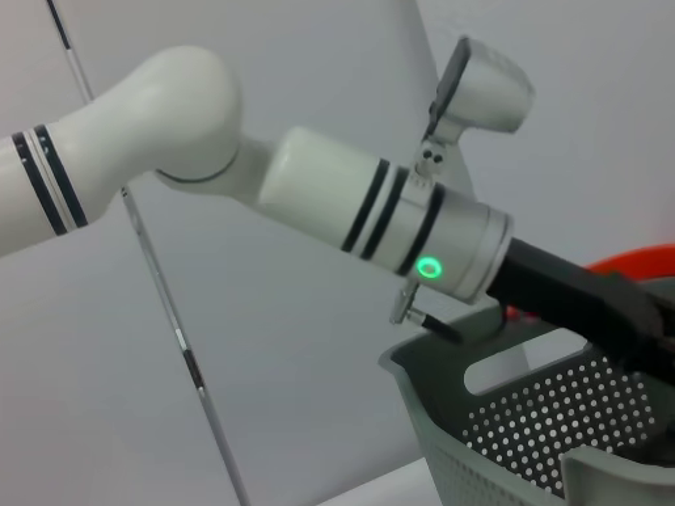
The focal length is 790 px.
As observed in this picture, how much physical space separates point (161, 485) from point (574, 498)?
22.37 inches

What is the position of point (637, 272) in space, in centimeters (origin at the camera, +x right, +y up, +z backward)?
(24.1, -1.6, -64.8)

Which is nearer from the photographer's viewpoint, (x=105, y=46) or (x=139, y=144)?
(x=139, y=144)

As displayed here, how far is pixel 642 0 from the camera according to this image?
59.6 cm

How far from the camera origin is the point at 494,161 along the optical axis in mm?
849

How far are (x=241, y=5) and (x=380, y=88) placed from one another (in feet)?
0.556

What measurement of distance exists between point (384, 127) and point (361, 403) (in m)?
0.304

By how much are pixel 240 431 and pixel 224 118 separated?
48.7cm

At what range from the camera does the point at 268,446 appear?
2.775ft

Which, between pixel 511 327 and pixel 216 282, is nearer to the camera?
pixel 511 327

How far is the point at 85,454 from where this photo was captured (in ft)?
2.627

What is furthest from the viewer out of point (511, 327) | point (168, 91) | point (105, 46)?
point (105, 46)

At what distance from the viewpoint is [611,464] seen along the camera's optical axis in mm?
310

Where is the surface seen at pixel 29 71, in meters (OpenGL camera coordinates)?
(-0.296, 0.174, -0.768)

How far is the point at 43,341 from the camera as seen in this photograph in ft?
2.586

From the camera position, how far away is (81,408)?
2.621 ft

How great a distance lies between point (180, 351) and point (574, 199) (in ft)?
1.377

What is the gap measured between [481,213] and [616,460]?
183mm

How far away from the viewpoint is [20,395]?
78.5 centimetres

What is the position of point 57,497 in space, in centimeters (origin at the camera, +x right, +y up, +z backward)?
(-28.3, -24.7, -79.5)

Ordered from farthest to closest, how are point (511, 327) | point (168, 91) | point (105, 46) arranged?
1. point (105, 46)
2. point (511, 327)
3. point (168, 91)

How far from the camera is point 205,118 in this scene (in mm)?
425
